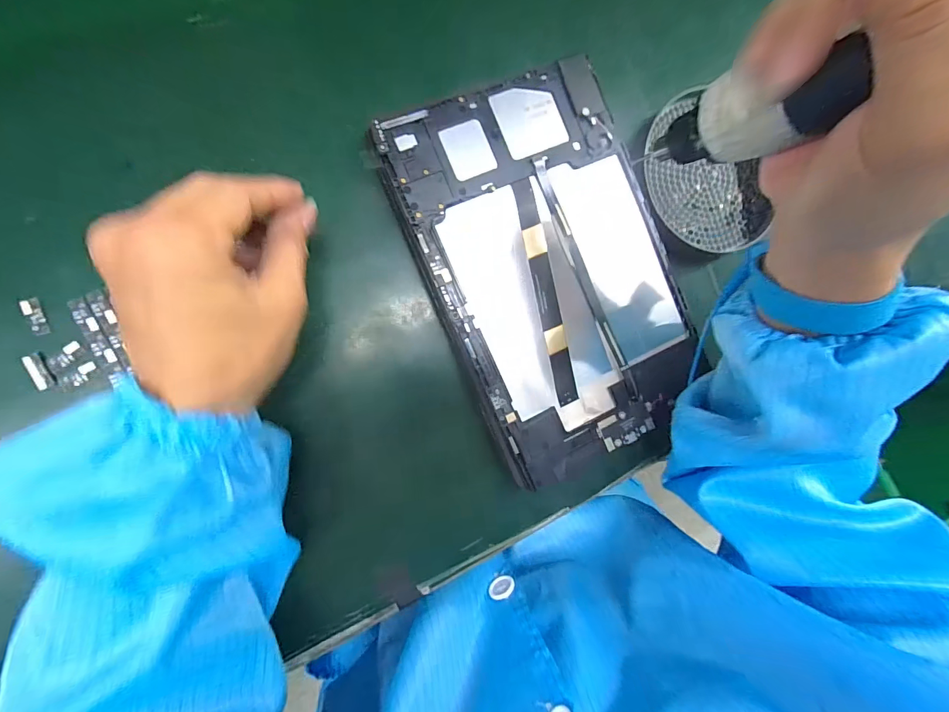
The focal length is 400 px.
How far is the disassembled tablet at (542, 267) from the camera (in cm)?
25.4
